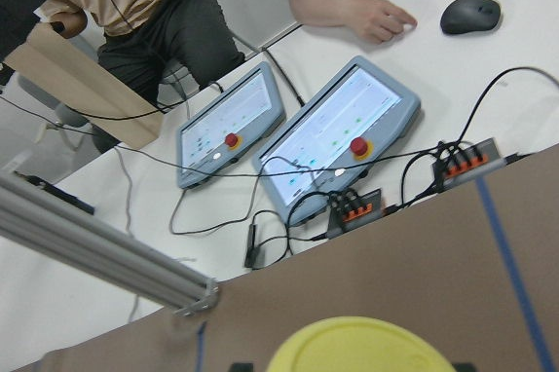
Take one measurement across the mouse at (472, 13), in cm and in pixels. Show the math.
Actual size: about 9.6 cm
Opposite edges: (441, 17), (500, 10)
Size in pixels = sqrt((500 - 441)^2 + (17 - 10)^2) = 59 px
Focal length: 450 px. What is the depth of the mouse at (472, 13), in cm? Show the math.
Depth = focal length * actual size / size in pixels = 450 * 9.6 / 59 = 73.2 cm
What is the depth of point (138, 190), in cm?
115.0
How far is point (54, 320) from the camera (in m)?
1.02
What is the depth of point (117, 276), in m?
0.54
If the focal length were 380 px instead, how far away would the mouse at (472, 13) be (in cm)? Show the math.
Depth = focal length * actual size / size in pixels = 380 * 9.6 / 59 = 61.8 cm
